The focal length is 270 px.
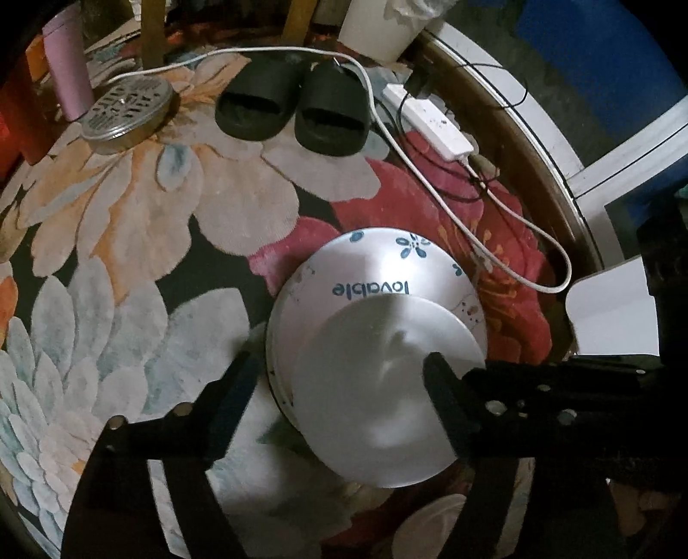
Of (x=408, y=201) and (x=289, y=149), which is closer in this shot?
(x=289, y=149)

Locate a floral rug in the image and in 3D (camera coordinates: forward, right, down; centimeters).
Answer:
(129, 240), at (19.3, -20.8, -4.4)

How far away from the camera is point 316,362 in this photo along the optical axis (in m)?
0.131

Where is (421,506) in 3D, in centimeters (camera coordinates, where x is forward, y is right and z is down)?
(20.3, 8.4, 23.8)

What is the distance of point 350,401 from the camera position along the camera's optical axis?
12.9 centimetres

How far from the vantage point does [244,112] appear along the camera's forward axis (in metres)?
0.267

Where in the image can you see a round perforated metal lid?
[127,115]

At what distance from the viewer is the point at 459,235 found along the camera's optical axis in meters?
0.335

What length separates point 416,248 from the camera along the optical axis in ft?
0.742

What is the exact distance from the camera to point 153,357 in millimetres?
177

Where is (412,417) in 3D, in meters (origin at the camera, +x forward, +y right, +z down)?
(0.132, 0.038, 0.073)

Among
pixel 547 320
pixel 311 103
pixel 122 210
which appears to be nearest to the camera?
pixel 122 210

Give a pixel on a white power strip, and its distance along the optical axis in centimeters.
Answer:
(430,124), 36.1 centimeters

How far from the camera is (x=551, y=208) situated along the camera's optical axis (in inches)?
15.52

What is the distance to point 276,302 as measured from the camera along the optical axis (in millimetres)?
184

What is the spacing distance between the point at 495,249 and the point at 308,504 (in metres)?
0.412

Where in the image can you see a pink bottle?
[69, 68]

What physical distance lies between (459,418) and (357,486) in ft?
0.612

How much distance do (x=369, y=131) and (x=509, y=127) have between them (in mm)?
330

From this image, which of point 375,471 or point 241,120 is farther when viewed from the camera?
point 241,120

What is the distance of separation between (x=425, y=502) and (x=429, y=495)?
0.39 inches
